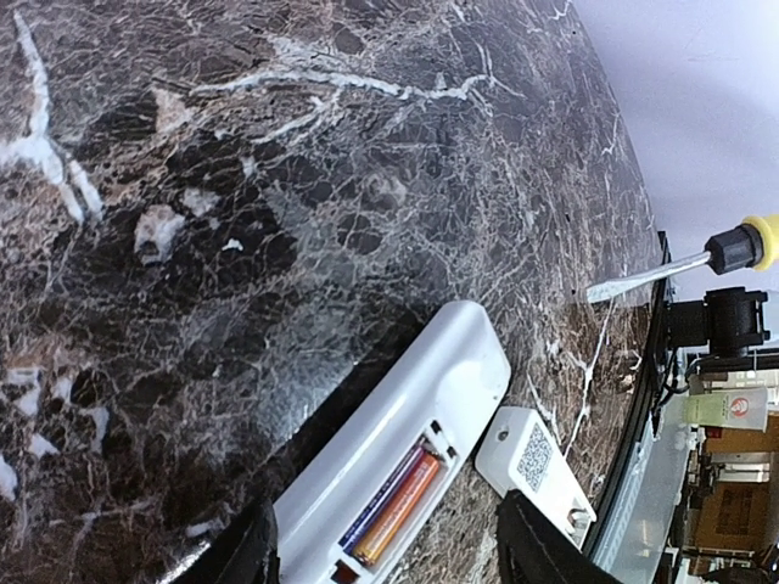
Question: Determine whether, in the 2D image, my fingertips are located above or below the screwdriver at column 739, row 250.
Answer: Below

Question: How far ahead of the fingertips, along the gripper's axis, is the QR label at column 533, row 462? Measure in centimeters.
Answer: 6.5 cm

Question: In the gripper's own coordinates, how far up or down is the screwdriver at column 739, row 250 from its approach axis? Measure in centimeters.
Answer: 5.9 cm up

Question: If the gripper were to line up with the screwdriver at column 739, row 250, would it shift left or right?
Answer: Right

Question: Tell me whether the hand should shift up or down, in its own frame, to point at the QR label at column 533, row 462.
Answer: Down

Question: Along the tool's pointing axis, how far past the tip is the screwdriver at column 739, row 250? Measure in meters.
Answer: 0.036 m

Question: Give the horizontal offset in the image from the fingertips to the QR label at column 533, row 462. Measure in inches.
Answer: 2.7 in to the right

